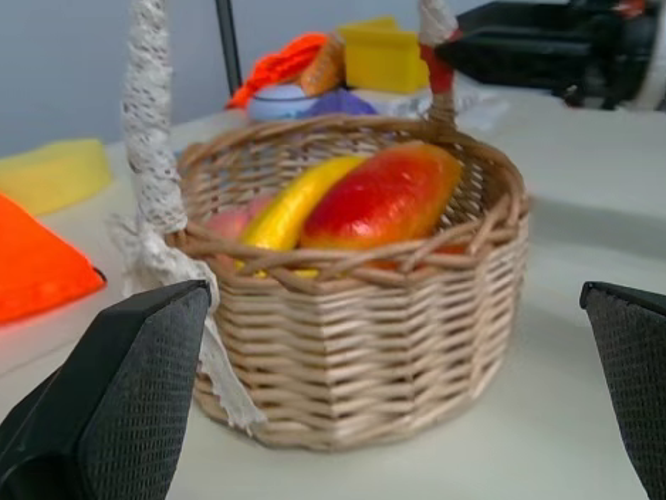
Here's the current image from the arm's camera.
<question>Please determine whether the spot at [104, 487] is closer to the camera than the spot at [138, 262]. Return a boolean.</question>
<answer>True</answer>
<question>Next: the spot at [165, 141] or the spot at [274, 433], which is closer to the camera? Answer in a sentence.</question>
<answer>Depth-wise, of the spot at [165, 141] and the spot at [274, 433], the nearer is the spot at [165, 141].</answer>
<question>What distance separates the spot at [445, 13] from the camera? Answer in a sentence.</question>
<answer>From where the picture was taken, the spot at [445, 13] is about 29.8 cm away.</answer>
<question>Compared with the spot at [220, 355], is the spot at [53, 195] farther from the camera? Return a boolean.</question>
<answer>True</answer>
<question>Estimate, in the real 3D scene, the distance from the spot at [53, 195] to the spot at [445, 13]. Answer in a sentence.</question>
<answer>A straight line from the spot at [53, 195] to the spot at [445, 13] would be 40.8 cm long.</answer>
